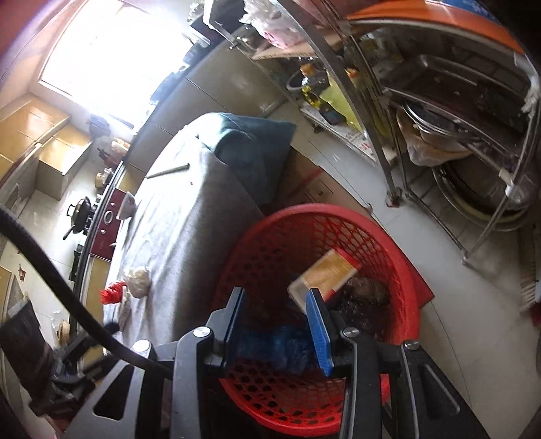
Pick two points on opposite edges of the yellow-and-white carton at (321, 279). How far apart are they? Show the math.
True size ≈ 8.2 cm
Endpoints: (295, 303), (349, 256)
Apparent size = sqrt((349 - 295)^2 + (303 - 256)^2) = 72 px
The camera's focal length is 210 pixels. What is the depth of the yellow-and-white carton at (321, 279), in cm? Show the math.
Distance = focal length * true size / apparent size = 210 * 8.2 / 72 = 23.9 cm
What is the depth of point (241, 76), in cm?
115.7
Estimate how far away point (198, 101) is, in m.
1.225
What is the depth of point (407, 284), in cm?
13.3
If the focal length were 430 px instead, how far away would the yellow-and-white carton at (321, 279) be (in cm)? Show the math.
Distance = focal length * true size / apparent size = 430 * 8.2 / 72 = 49.0 cm
